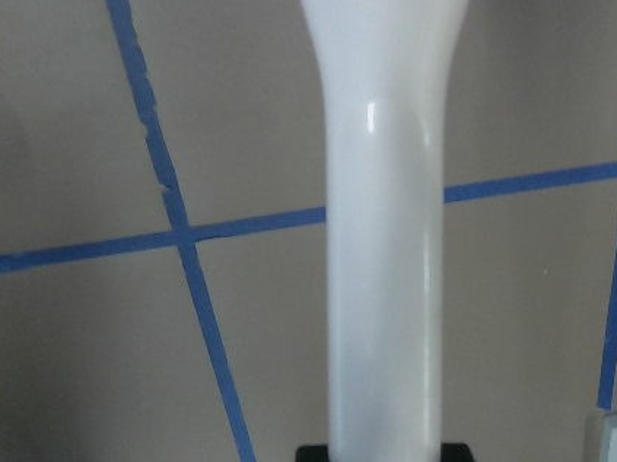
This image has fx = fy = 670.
Estimate the camera's range to pixel x=288, y=367. -> Approx. 41.6 cm
checking depth order, pixel x=339, y=166 or pixel x=209, y=142 nearer the camera? -> Pixel x=339, y=166
depth from camera for pixel x=67, y=169 -> Approx. 34.4 cm
Would you say pixel x=584, y=433 or pixel x=133, y=156 is farther from the camera? -> Pixel x=584, y=433
Can you measure pixel x=288, y=367 to pixel x=584, y=433? -> Approx. 21.5 cm
i need the depth for pixel x=228, y=255 -> Approx. 37.3 cm
